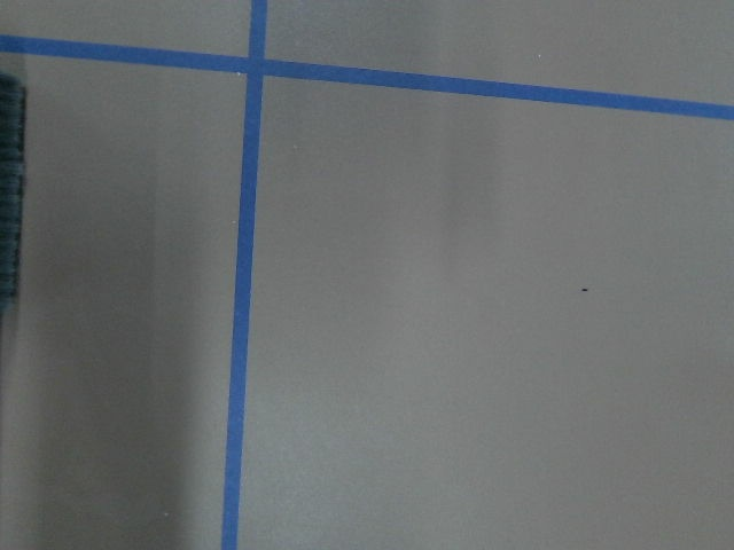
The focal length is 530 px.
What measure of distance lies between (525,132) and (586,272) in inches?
4.12

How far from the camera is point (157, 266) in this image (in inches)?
13.11

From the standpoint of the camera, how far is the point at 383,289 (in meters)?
0.35

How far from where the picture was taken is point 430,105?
0.35 meters

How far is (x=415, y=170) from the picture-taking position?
350 millimetres

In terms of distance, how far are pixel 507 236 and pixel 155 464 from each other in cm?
27.3

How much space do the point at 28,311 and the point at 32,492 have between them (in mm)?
113

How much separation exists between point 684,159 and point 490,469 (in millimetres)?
255

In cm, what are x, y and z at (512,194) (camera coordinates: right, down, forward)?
(9.7, -5.4, 35.8)

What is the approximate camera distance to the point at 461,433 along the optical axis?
1.175ft

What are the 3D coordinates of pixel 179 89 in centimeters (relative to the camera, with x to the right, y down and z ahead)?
(-11.8, -11.5, 33.2)

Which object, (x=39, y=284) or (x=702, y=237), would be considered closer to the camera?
(x=39, y=284)

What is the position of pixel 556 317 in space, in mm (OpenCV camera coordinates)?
(129, 31, 364)

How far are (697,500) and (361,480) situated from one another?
24.5cm

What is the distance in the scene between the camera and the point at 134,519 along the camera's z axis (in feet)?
1.10

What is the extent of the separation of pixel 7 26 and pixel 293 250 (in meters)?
0.22

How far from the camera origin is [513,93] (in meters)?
0.36

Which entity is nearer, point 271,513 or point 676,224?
point 271,513

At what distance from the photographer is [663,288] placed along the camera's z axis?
373 mm

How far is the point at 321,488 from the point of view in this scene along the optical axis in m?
0.35

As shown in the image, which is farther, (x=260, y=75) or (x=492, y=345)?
(x=492, y=345)
